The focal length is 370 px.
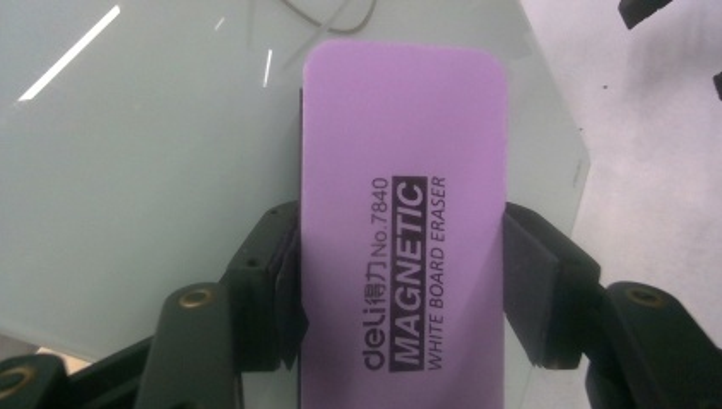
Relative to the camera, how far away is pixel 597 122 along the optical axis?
0.908 ft

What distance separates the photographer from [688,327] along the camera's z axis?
57 mm

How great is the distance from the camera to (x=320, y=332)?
78 mm

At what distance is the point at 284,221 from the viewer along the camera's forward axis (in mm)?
84

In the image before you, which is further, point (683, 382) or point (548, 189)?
point (548, 189)

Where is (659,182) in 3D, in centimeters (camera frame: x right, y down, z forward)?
(19.3, -1.4, 23.8)

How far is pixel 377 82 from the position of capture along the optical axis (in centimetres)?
8.4

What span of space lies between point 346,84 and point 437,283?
48 mm

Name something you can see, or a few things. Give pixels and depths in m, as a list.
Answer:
- purple magnetic eraser [406,213]: 0.082 m

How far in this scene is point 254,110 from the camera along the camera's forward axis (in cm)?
11.4

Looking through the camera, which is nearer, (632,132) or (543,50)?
(632,132)

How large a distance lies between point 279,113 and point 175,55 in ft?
0.11

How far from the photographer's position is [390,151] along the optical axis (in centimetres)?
8.3

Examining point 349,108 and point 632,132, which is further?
point 632,132

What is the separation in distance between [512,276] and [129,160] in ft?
0.32

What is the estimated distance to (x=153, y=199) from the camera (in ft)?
0.32

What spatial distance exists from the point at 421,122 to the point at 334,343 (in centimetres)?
5.2

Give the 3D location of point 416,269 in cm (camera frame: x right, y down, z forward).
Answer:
(1.2, 1.4, 8.1)
